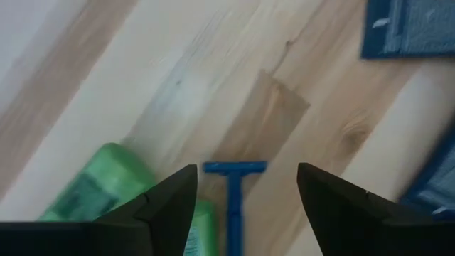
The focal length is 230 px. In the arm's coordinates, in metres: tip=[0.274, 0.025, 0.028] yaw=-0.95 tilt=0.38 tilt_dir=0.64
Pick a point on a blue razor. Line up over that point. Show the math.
Blue razor: at (233, 195)
Spot straight below the gripper: (245, 162)
Gap right in the image ≈ -0.008 m
Gap up in the image ≈ -0.021 m
Image right, in the arm's axes = (cos(yaw), sin(yaw)) = (cos(-0.95), sin(-0.95)) = (0.582, -0.813)
Image up, in the arm's axes = (-sin(yaw), cos(yaw)) = (0.813, 0.582)
Move = gap right × image right + gap up × image up = -0.008 × (0.582, -0.813) + (-0.021) × (0.813, 0.582) = (-0.022, -0.006) m
New position = tip + move = (0.274, 0.025) + (-0.022, -0.006) = (0.252, 0.019) m
Length of the move = √((-0.022)² + (-0.006)²) = 0.023 m
Lined up before moving (within 0.02 m)? 0.023 ≥ 0.02, so no
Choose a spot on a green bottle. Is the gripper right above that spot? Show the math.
Green bottle: at (93, 188)
Spot straight below the gripper: (245, 162)
Gap right in the image ≈ -0.085 m
Gap up in the image ≈ -0.013 m
Image right, in the arm's axes = (cos(yaw), sin(yaw)) = (cos(-0.95), sin(-0.95)) = (0.582, -0.813)
Image up, in the arm's axes = (-sin(yaw), cos(yaw)) = (0.813, 0.582)
Move = gap right × image right + gap up × image up = -0.085 × (0.582, -0.813) + (-0.013) × (0.813, 0.582) = (-0.060, 0.062) m
New position = tip + move = (0.274, 0.025) + (-0.060, 0.062) = (0.214, 0.087) m
Length of the move = √((-0.060)² + 0.062²) = 0.086 m
Lined up (within 0.02 m)? 0.086 ≥ 0.02, so no
